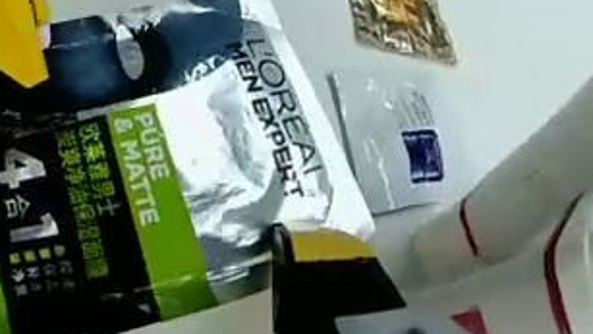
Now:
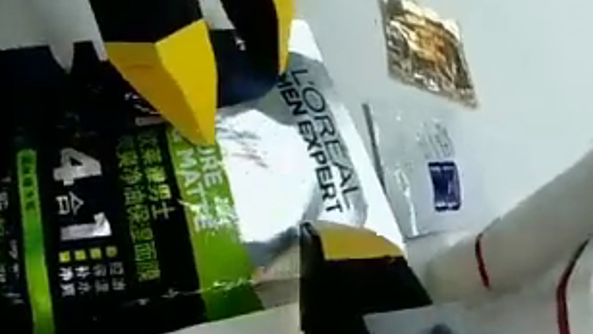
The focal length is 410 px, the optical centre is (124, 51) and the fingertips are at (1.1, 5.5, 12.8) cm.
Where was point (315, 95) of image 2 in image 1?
[273, 67]
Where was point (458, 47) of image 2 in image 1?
[432, 5]
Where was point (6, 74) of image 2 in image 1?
out of view
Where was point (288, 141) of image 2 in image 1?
[242, 122]
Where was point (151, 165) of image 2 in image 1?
[94, 161]
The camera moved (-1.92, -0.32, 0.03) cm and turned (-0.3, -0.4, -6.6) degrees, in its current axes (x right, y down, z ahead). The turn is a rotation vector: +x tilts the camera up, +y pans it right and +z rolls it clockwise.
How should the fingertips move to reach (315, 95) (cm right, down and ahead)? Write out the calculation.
In image 1: (273, 67)
Lens distortion: too large to triangulate
Depth by eye ≈ 15.7 cm
Right of the camera ≈ 8.0 cm
Down from the camera ≈ 1.9 cm
Offset = (right, down, depth) - fingertips = (8.0, 1.9, 15.7) - (1.1, 5.5, 12.8) = (6.9, -3.6, 2.9) cm
If I closed now, would that point be between the fingertips? no
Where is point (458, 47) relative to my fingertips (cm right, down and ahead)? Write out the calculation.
In image 1: (432, 5)
Lens distortion: too large to triangulate
Depth by eye ≈ 18.1 cm
Right of the camera ≈ 19.7 cm
Down from the camera ≈ -0.2 cm
Offset = (right, down, depth) - fingertips = (19.7, -0.2, 18.1) - (1.1, 5.5, 12.8) = (18.6, -5.7, 5.3) cm
If I closed now, would that point be between the fingertips? no
